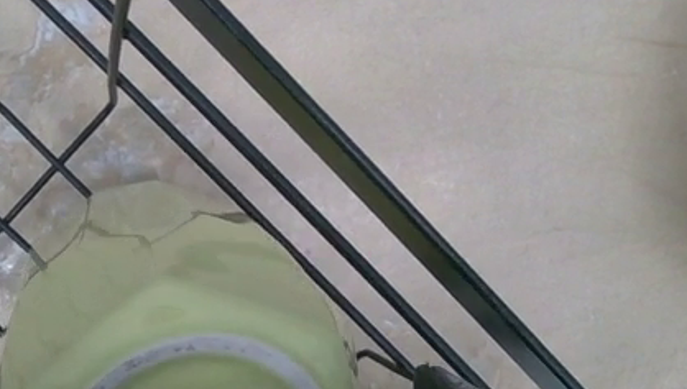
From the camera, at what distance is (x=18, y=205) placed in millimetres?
232

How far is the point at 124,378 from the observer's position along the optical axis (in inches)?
4.05

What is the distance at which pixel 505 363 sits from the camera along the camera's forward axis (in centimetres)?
28.2

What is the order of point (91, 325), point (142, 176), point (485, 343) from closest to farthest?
point (91, 325)
point (142, 176)
point (485, 343)

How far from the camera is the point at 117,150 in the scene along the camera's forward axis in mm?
241

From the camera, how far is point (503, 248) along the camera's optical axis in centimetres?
28.1

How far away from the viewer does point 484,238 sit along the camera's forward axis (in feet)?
0.91

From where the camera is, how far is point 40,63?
23.4 cm

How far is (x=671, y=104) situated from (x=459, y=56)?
3.44 inches

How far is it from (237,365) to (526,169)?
19.8 cm

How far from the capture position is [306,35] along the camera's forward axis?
259 mm

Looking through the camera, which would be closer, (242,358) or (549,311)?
(242,358)

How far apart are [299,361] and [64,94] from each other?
0.17m

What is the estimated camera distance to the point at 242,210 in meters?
0.25

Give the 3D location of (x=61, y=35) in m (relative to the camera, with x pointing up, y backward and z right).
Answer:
(0.055, -0.236, -0.097)

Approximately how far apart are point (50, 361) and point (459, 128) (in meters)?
0.20

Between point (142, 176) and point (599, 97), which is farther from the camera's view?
point (599, 97)

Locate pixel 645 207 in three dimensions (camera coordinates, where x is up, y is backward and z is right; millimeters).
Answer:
(-6, -296, 115)

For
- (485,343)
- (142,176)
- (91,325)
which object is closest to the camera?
(91,325)

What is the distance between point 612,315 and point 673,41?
0.11 m

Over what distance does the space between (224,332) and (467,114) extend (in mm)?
187

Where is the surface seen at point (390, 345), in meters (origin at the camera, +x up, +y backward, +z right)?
(-0.057, -0.268, 0.017)
